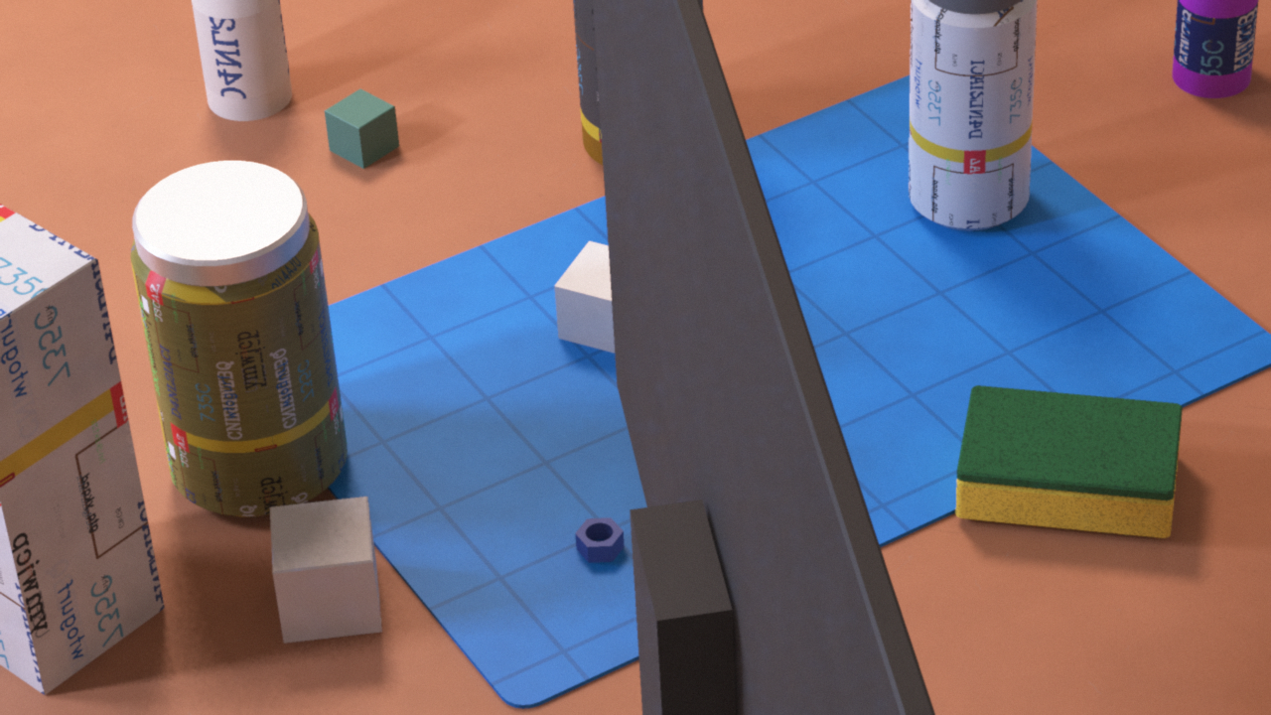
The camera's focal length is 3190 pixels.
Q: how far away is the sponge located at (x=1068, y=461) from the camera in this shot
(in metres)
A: 1.46
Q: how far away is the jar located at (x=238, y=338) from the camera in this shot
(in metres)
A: 1.43
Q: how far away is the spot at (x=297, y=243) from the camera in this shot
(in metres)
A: 1.43
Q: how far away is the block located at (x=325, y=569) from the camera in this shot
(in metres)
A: 1.41
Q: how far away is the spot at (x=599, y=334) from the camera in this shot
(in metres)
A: 1.58
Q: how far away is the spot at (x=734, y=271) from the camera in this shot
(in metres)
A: 0.93
